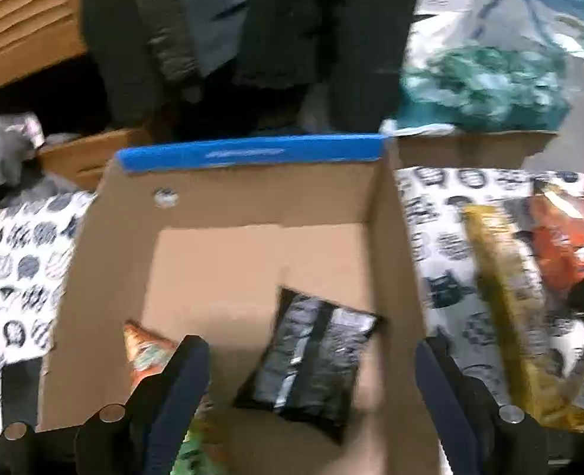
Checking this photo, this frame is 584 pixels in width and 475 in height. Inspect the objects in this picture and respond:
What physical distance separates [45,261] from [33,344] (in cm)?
10.1

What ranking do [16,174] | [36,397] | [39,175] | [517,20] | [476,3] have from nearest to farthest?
[36,397]
[517,20]
[476,3]
[16,174]
[39,175]

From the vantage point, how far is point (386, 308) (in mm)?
270

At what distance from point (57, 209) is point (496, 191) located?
52.3cm

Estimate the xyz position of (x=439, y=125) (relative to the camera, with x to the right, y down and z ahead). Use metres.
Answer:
(0.216, -0.167, 0.486)

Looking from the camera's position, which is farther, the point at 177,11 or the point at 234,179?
the point at 177,11

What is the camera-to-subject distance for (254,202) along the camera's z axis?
1.064 feet

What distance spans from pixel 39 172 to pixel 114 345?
2.343ft

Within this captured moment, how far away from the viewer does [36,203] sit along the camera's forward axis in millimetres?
395

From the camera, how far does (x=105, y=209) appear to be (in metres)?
0.26

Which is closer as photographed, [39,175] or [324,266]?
[324,266]

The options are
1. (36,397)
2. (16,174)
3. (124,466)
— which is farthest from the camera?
(16,174)

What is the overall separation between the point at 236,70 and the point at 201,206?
335 mm

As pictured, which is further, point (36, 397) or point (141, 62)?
point (141, 62)

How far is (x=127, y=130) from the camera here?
2.315 feet

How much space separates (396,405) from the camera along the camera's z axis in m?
0.23

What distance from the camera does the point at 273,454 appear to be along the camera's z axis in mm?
239

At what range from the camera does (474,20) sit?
1.672 feet

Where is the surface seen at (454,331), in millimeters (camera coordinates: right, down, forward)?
(133, 77, 268)

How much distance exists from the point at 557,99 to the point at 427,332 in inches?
21.00

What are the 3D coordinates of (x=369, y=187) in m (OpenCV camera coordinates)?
(0.065, -0.043, 0.302)

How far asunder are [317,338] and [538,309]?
192 millimetres

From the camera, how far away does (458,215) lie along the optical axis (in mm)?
340
